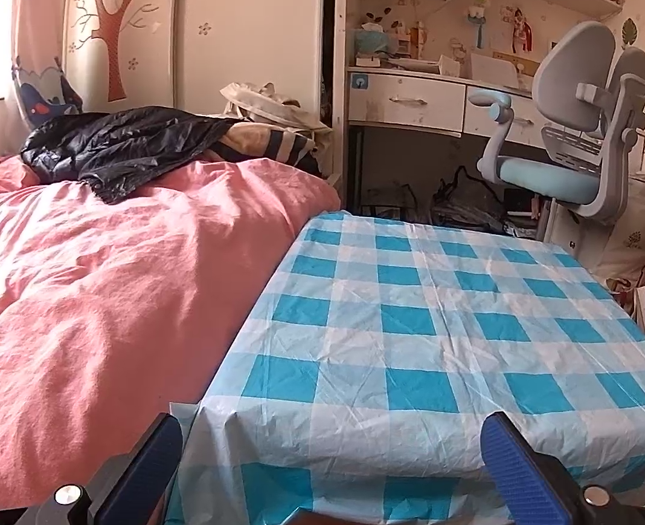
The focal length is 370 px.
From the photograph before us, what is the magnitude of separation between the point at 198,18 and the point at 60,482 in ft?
4.893

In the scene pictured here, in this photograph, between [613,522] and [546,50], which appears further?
[546,50]

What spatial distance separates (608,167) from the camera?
0.657 m

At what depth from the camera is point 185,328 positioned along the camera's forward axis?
32.0 centimetres

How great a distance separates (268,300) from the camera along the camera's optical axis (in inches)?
15.68

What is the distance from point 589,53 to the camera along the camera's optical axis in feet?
1.998

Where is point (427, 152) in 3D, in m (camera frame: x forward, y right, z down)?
(1.711, 0.501, -0.546)

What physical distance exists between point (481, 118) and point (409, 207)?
534 mm

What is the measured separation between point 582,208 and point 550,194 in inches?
3.71

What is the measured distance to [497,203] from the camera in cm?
166.9

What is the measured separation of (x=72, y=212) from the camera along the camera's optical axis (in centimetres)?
50.4

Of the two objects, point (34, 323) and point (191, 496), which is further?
point (34, 323)

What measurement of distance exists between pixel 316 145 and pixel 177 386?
103.8cm

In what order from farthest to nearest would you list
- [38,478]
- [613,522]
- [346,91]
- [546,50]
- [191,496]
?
[546,50], [346,91], [191,496], [38,478], [613,522]

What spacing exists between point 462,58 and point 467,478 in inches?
71.35

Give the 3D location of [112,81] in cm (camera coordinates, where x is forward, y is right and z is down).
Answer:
(124.9, -86.7, -78.5)

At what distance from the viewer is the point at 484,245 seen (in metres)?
0.596

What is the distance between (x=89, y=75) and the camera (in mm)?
1236

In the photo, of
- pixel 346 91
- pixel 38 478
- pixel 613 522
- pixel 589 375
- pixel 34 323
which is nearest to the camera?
pixel 613 522

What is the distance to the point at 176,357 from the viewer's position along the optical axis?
0.954 feet

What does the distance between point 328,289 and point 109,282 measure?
0.242 meters

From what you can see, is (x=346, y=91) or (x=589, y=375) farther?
(x=346, y=91)

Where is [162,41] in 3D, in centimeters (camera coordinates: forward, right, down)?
(116.7, -61.1, -87.8)
